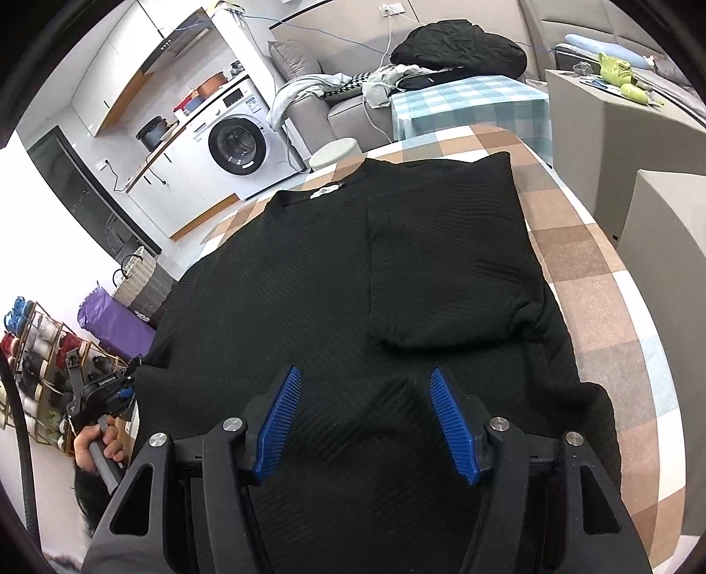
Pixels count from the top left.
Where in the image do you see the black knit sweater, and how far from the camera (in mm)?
<308, 282>, 296 mm
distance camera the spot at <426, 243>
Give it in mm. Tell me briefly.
The distance from the camera to the spot at <426, 243> is 257 mm.
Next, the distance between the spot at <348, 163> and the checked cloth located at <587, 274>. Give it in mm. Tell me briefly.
Going straight from the spot at <348, 163> to the checked cloth located at <587, 274> covers 475 mm.
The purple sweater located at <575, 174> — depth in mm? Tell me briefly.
I don't see any purple sweater in this image.
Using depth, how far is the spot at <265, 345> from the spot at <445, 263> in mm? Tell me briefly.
Measured in 3D, the distance from the spot at <265, 345> to the spot at <445, 263> is 198 mm.
